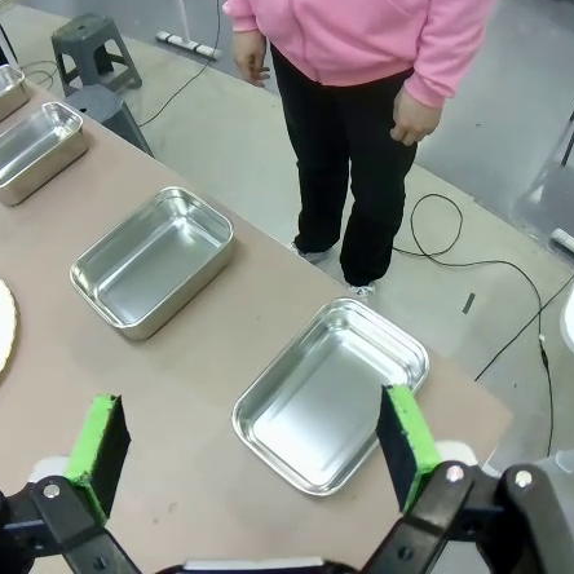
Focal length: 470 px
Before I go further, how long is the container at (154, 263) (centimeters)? About 19.1 cm
